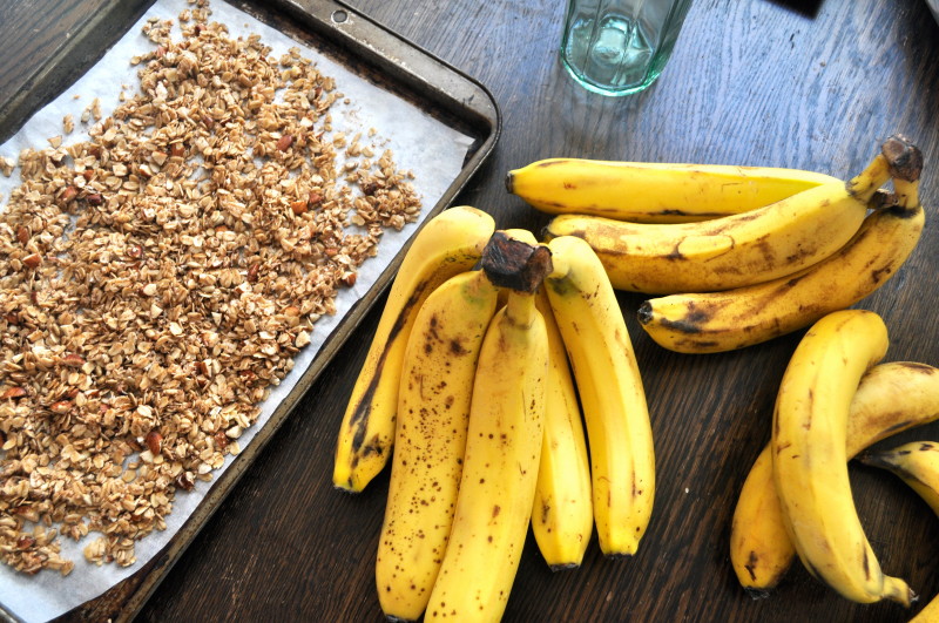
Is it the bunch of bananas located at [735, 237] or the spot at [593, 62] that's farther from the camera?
I think the spot at [593, 62].
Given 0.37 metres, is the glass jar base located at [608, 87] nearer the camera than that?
No.
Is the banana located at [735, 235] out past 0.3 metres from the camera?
Yes.
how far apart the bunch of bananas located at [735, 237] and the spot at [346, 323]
About 0.22 metres.
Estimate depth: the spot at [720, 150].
I'd estimate 0.64 metres.
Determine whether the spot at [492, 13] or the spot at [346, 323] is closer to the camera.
The spot at [346, 323] is nearer.
